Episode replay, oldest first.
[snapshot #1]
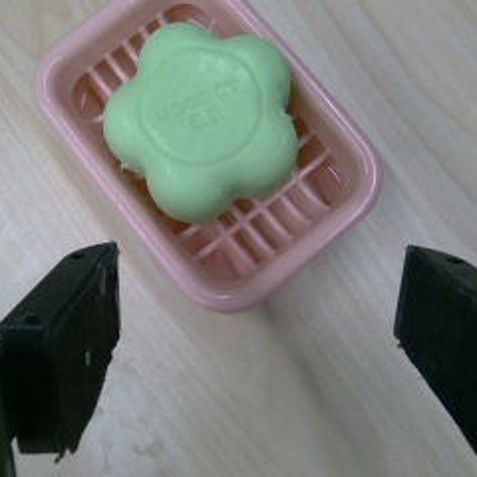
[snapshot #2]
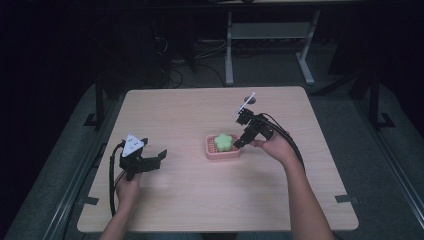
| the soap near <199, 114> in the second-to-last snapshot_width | 6 cm |
